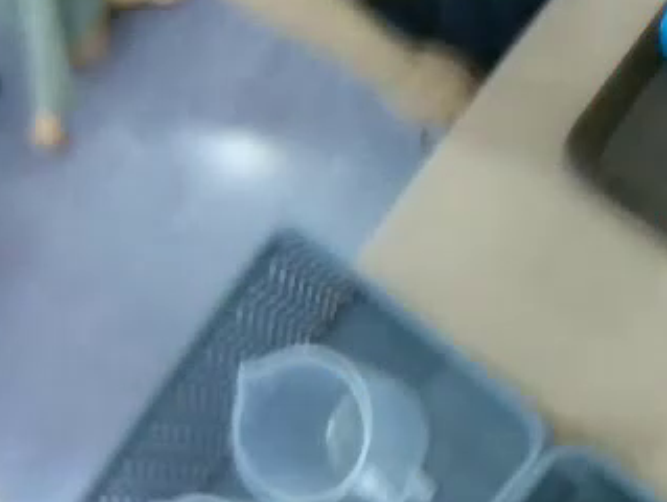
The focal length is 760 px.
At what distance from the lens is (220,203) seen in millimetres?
1875

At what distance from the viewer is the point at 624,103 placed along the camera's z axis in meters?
0.522

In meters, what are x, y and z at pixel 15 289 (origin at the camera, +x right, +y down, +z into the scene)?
(-0.963, 0.090, 2.163)

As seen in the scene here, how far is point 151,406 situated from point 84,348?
1573 mm

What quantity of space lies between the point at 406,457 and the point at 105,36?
2.160m

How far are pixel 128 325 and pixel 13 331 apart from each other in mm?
478

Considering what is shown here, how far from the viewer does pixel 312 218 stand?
5.695 ft

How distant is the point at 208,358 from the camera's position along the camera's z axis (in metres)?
0.500

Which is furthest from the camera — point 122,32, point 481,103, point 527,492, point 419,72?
point 122,32

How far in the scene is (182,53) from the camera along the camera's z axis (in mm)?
2129

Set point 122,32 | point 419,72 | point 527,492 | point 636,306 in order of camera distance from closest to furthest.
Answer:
1. point 527,492
2. point 636,306
3. point 419,72
4. point 122,32

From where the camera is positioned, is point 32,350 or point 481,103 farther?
point 32,350

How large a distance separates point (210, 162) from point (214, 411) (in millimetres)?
1459

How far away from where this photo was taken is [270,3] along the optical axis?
613 mm

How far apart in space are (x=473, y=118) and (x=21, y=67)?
2353 millimetres

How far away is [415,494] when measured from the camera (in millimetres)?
507

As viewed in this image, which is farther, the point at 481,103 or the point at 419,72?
the point at 419,72

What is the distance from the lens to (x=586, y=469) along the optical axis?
1.299 feet

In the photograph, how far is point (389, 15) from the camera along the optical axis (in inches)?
27.19

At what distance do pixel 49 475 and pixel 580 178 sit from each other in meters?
1.786

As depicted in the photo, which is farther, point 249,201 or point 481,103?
point 249,201

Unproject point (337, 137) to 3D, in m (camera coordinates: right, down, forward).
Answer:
(0.006, -0.268, 1.781)

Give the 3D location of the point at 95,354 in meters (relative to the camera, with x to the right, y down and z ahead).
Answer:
(-0.633, 0.255, 1.929)
